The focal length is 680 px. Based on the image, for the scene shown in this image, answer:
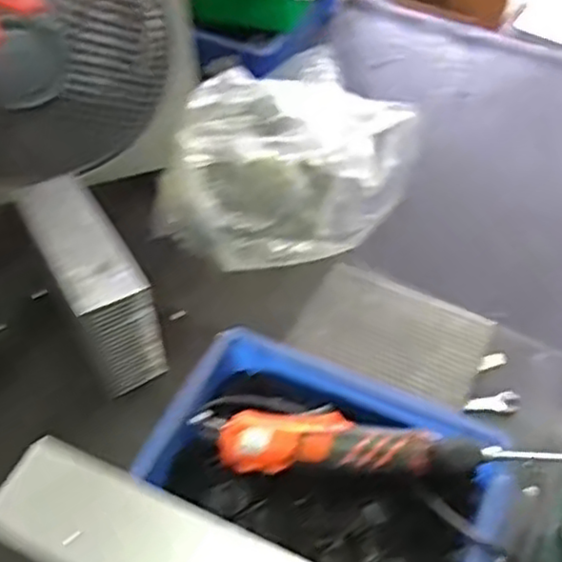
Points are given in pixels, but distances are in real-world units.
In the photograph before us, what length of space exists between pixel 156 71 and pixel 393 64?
20.12 inches

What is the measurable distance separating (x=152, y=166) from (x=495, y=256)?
474 millimetres

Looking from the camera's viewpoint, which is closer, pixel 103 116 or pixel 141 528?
pixel 141 528

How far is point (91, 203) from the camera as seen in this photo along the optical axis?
0.698 metres

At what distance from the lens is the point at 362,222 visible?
836 mm

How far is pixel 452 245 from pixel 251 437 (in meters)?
0.468

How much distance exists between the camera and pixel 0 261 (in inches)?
35.08

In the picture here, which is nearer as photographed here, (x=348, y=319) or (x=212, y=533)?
(x=212, y=533)

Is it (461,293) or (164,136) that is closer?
(164,136)

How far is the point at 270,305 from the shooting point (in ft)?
2.658

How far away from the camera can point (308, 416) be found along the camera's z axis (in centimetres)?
61.6

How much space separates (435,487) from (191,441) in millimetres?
219

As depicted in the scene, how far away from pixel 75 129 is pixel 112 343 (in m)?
0.287

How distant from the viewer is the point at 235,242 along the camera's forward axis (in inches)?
31.05

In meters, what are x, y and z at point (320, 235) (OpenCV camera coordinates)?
(0.049, -0.056, 0.843)

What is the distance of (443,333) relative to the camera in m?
0.722

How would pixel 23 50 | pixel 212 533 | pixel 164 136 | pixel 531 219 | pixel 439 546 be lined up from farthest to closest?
pixel 531 219 → pixel 164 136 → pixel 23 50 → pixel 439 546 → pixel 212 533

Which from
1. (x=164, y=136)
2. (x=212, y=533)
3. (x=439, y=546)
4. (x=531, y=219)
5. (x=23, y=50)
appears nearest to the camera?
(x=212, y=533)

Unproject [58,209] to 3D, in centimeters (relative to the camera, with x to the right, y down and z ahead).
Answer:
(-22.2, -7.2, 68.8)

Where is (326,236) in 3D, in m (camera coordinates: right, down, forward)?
(0.056, -0.055, 0.841)

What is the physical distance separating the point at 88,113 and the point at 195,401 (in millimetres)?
381

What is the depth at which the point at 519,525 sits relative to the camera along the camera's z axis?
641mm

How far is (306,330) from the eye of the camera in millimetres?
717
